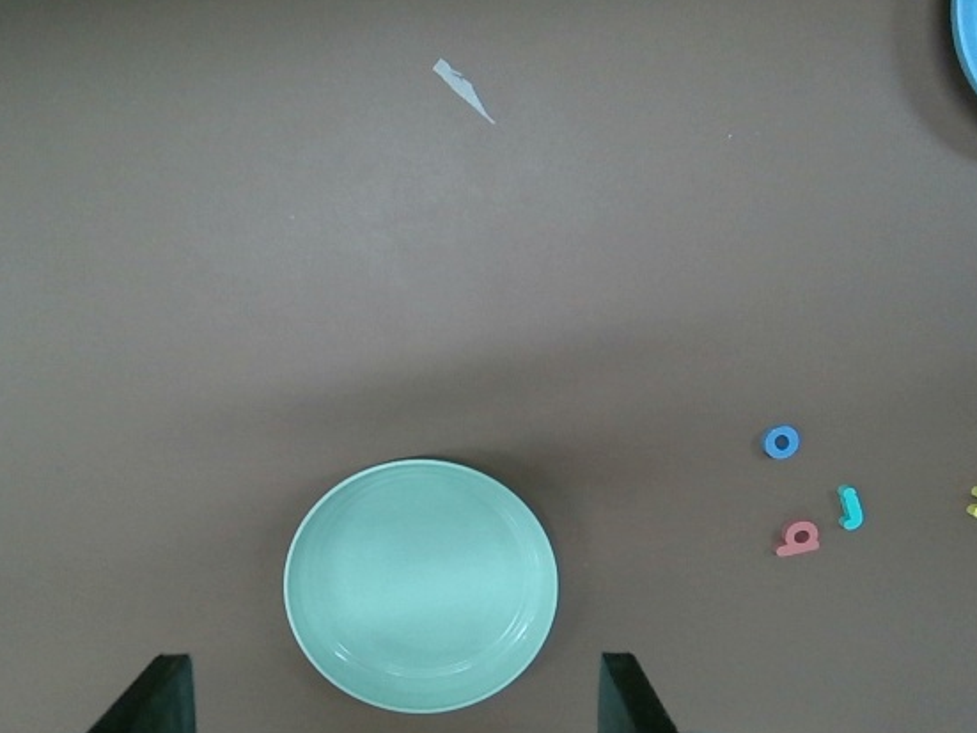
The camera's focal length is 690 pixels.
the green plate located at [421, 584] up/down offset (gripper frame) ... down by 4 in
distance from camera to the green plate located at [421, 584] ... 20 in
